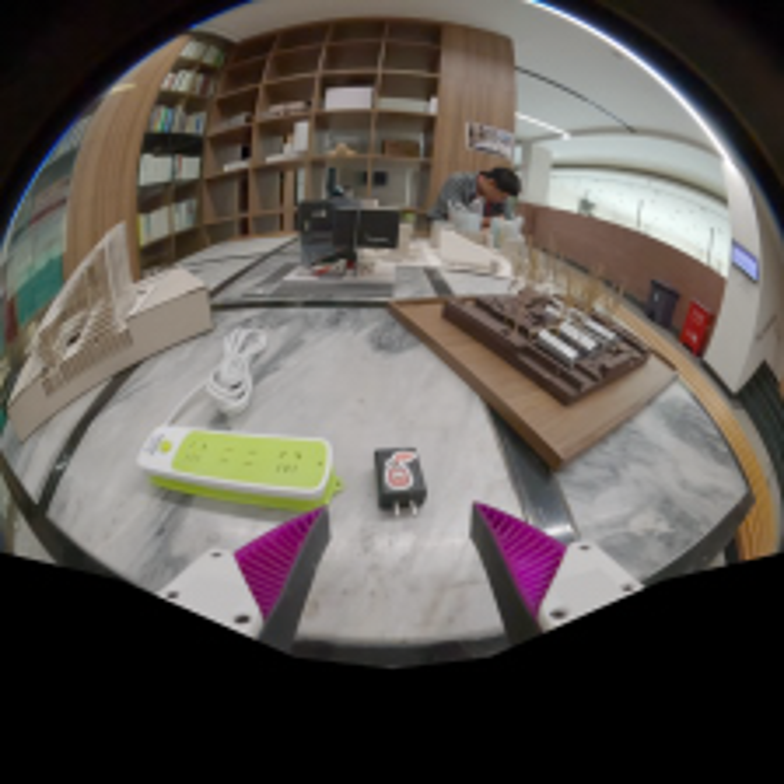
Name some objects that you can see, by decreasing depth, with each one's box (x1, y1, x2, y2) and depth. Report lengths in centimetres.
brown wooden board: [388, 298, 676, 469], 32.4 cm
black power adapter: [374, 448, 427, 514], 24.8 cm
green white power strip: [136, 424, 343, 511], 22.7 cm

